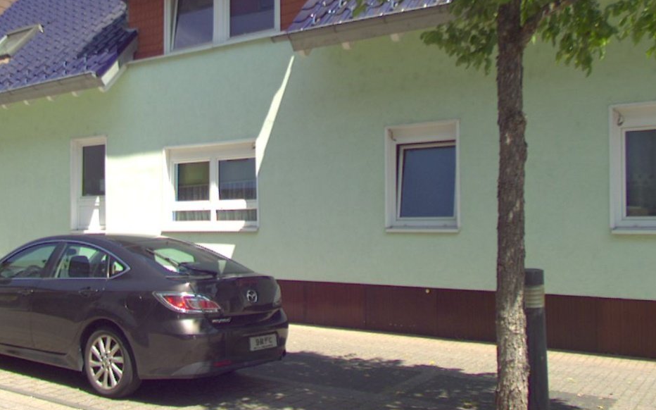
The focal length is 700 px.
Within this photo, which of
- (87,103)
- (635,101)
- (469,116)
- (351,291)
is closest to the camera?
(635,101)

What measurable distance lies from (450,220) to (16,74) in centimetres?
895

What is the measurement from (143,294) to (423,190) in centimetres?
525

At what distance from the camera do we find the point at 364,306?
10220 millimetres

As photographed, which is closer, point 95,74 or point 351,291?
point 351,291

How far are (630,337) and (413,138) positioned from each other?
11.4 ft

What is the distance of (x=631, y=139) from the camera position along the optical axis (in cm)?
894

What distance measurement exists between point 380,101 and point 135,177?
4.78 m

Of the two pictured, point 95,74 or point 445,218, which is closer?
point 445,218

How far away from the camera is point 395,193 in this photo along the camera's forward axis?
33.5 ft

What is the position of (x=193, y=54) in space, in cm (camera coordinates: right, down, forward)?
(-227, -249, 1176)

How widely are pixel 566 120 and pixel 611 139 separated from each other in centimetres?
53

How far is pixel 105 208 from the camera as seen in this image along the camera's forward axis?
42.2ft

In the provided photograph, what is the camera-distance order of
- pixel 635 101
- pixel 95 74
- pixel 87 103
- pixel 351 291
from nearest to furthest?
pixel 635 101, pixel 351 291, pixel 95 74, pixel 87 103

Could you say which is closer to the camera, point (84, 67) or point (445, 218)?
point (445, 218)

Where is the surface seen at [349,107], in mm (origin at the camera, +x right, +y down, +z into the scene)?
(282, -1366, 10382)

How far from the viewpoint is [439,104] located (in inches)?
385

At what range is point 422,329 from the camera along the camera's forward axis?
32.3 ft

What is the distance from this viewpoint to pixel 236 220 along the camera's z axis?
11476mm

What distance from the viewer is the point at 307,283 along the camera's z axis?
34.8 feet

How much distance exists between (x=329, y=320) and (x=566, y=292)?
3169mm

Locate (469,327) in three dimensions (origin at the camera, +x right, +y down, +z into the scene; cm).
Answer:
(175, 153, 954)

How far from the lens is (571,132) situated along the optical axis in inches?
357
